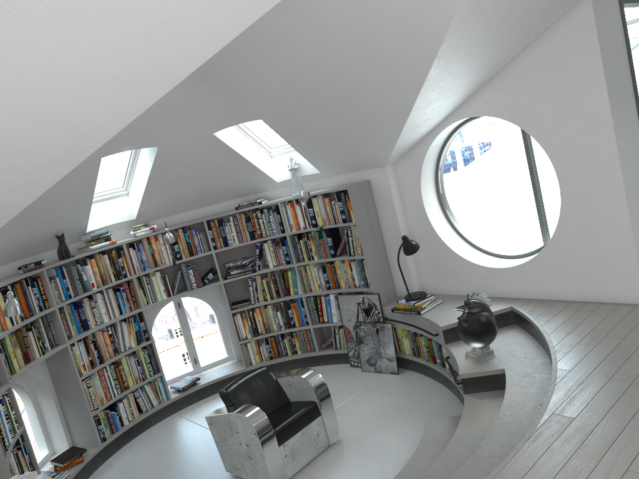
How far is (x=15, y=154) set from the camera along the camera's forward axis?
2297 millimetres

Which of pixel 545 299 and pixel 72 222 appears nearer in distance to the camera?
pixel 545 299

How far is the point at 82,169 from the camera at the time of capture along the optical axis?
503 cm

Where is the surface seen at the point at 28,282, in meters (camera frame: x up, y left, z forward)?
(-0.56, 2.75, 5.22)

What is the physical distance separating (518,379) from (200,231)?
4090mm

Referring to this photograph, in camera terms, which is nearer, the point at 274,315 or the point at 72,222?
the point at 72,222

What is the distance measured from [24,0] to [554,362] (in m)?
3.71

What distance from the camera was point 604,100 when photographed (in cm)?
423

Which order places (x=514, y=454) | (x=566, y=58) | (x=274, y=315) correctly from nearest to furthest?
(x=514, y=454) → (x=566, y=58) → (x=274, y=315)

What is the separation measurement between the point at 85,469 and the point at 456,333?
3758 mm

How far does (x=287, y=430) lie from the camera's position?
4470mm

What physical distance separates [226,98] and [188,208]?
6.79ft

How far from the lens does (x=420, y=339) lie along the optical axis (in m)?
5.59

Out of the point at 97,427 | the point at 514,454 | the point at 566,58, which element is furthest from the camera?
the point at 97,427

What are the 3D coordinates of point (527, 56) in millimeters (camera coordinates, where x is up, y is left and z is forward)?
(1376, -1720, 4571)

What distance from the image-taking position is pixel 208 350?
32.7 m

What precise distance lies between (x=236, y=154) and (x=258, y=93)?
1.28 meters

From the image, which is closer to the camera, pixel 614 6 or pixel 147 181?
pixel 614 6

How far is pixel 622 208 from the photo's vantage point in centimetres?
435

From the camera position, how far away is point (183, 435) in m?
5.71

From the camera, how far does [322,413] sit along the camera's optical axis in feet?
15.5

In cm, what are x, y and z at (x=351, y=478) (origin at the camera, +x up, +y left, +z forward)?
(-198, -24, 428)

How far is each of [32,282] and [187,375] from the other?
237 cm
